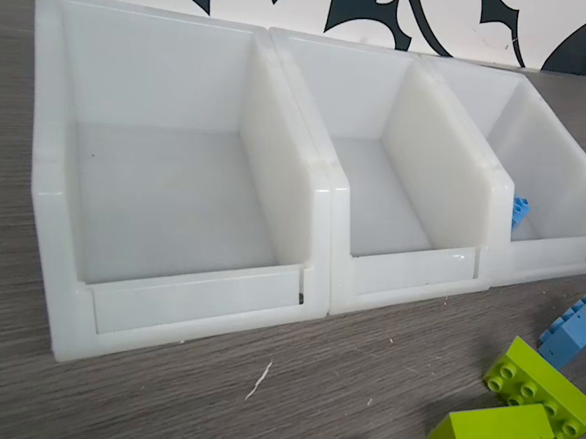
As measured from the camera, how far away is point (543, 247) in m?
0.314

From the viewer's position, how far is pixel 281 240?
297mm

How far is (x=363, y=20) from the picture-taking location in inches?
22.36

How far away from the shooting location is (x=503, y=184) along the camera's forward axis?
0.287 metres

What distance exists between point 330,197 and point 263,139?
0.291ft

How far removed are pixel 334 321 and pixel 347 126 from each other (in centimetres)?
17.3

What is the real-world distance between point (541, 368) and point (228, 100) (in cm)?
27.0

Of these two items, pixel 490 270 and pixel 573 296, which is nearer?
pixel 490 270

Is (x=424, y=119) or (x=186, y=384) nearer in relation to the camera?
(x=186, y=384)

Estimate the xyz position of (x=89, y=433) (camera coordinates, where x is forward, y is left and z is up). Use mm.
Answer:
(232, 85, -89)

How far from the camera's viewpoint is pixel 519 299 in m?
0.334

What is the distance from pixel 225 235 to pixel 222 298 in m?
0.078

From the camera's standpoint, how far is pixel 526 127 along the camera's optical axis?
397mm

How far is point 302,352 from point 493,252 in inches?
5.41

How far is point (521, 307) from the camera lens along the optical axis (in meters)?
0.328

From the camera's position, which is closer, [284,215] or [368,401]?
[368,401]

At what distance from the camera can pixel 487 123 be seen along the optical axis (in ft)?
1.422

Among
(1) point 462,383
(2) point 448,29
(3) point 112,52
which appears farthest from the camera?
(2) point 448,29

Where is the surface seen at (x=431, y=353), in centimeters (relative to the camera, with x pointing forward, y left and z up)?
(28.8, -8.9, -8.1)

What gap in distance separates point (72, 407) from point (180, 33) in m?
0.203

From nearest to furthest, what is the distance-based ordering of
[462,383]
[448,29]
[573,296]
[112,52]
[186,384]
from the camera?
1. [186,384]
2. [462,383]
3. [112,52]
4. [573,296]
5. [448,29]

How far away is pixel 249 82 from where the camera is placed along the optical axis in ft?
1.119

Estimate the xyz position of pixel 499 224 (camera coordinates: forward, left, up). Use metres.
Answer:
(0.290, -0.137, -0.002)
